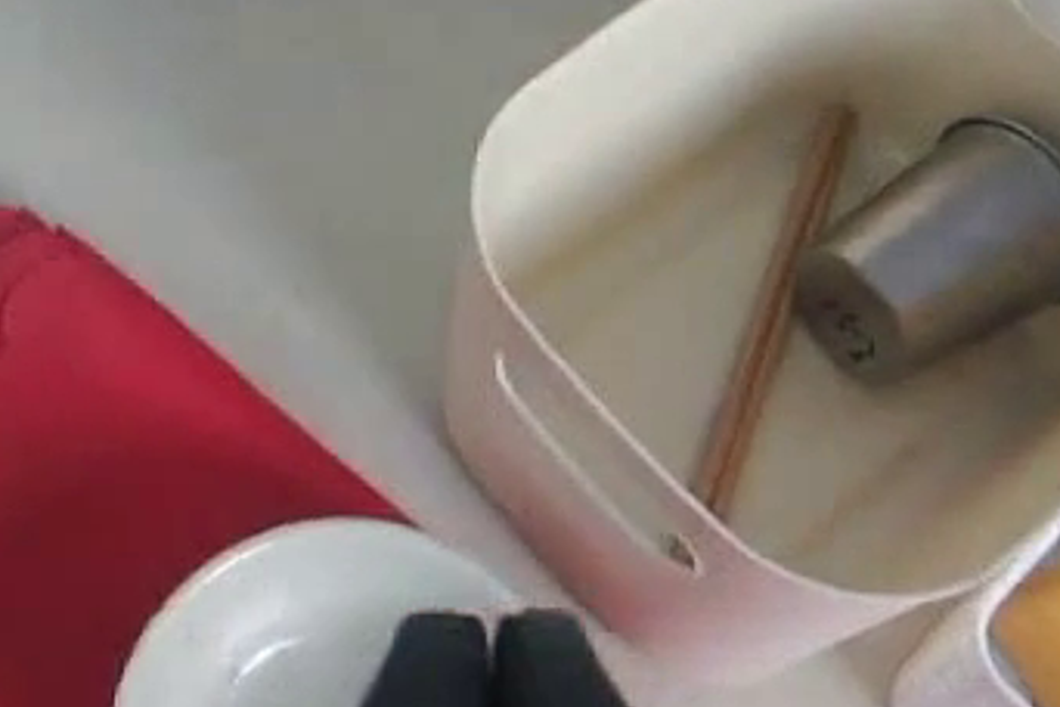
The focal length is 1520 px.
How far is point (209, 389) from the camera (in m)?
0.51
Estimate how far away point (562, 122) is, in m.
0.45
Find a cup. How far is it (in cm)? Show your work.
Pixel: (977, 237)
Edge pixels: (903, 171), (984, 335)
Size in the image = √((984 − 903)² + (335 − 171)²) = 183 px
Actual size ≈ 6.5 cm
Depth = focal length × actual size / size in the image = 1520 × 6.5 / 183 = 54.0 cm
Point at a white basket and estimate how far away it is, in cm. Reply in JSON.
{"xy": [633, 172], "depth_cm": 53.0}
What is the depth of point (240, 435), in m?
0.51
